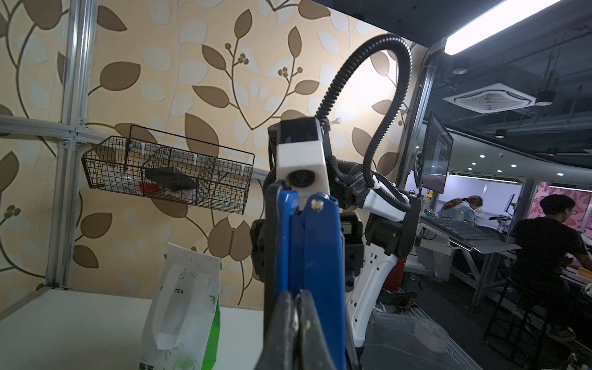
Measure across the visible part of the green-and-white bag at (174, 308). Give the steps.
Actual span ≈ 12.7 cm
Opposite edges: (150, 306), (219, 313)
Span in pixels = √((219 − 150)² + (313 − 306)²) = 69 px
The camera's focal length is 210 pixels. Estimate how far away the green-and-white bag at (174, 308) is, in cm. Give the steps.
Distance = focal length × actual span / span in pixels = 210 × 12.7 / 69 = 38.7 cm
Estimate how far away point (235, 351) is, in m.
0.51
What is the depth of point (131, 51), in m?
0.59
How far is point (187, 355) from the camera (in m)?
0.38
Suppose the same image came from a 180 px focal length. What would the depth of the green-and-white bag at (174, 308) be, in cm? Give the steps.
Distance = focal length × actual span / span in pixels = 180 × 12.7 / 69 = 33.1 cm
